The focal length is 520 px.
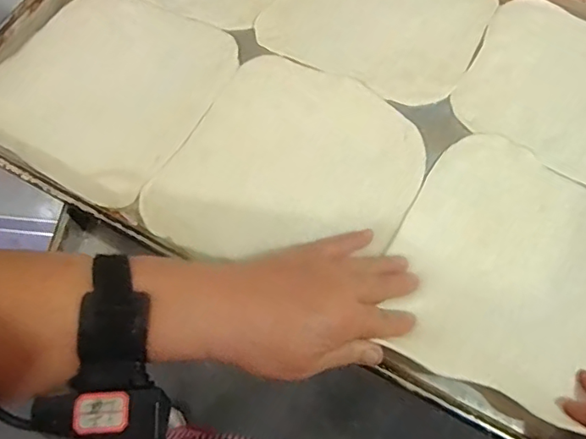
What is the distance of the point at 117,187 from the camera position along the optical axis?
43.2 centimetres

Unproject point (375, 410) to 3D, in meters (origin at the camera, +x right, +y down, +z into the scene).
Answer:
(0.193, 0.438, 1.260)

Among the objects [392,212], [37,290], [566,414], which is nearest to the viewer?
[37,290]

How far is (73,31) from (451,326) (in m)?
0.422

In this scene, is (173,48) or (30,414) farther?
(173,48)

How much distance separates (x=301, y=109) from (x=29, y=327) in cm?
27.1

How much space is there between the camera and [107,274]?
0.313m

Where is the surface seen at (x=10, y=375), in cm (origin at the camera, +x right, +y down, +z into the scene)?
(-15.1, 8.2, 29.2)

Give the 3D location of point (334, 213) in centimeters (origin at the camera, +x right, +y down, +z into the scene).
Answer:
(3.4, -0.6, 41.7)

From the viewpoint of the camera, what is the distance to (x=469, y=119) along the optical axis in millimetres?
450

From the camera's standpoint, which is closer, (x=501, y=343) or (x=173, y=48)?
(x=501, y=343)

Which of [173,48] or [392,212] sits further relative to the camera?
[173,48]

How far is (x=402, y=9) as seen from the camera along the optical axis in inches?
19.14

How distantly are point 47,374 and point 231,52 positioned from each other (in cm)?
30.7

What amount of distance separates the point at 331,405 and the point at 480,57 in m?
0.988

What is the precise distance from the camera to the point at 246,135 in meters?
0.446

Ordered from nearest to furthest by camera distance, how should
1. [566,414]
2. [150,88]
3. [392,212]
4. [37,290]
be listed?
[37,290] < [566,414] < [392,212] < [150,88]

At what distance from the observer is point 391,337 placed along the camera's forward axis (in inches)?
14.59

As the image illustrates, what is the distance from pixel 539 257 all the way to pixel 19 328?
1.164ft

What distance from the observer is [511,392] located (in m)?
0.359

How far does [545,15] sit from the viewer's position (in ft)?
1.596

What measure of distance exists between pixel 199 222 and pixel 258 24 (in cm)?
20.5

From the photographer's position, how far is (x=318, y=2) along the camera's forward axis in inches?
19.38
